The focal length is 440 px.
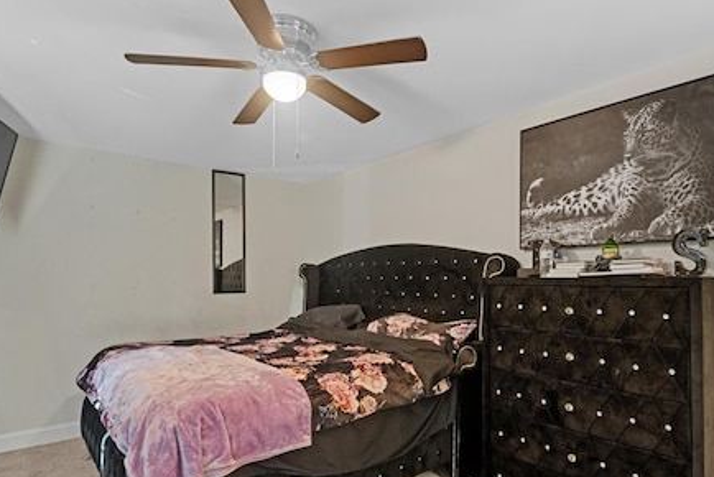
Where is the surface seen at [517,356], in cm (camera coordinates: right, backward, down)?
(89, -238, 66)

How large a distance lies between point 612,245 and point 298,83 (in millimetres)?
1793

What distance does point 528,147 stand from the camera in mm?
2981

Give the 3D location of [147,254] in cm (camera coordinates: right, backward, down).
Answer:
(-196, -412, 16)

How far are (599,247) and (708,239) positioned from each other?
21.0 inches

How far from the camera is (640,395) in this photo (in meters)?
1.90

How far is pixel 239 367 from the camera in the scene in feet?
7.54

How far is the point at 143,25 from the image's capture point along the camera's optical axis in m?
2.04

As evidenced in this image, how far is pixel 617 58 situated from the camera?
2.36m

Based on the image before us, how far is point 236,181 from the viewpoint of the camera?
15.5 ft

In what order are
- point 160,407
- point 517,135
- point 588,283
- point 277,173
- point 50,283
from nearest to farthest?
1. point 160,407
2. point 588,283
3. point 517,135
4. point 50,283
5. point 277,173

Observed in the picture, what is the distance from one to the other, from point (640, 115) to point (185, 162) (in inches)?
146

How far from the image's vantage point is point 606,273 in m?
2.14

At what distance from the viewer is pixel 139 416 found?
178 centimetres

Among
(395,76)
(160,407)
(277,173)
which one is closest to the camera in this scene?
(160,407)

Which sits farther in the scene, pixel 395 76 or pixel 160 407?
pixel 395 76

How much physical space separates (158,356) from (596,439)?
241 centimetres

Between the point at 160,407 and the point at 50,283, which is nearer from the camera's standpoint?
the point at 160,407

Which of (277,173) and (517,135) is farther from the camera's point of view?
(277,173)

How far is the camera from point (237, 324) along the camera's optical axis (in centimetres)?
464

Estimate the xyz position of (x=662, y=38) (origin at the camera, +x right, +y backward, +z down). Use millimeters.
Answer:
(1476, -2177, -956)

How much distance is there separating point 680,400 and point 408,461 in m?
1.42

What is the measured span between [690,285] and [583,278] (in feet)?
1.45
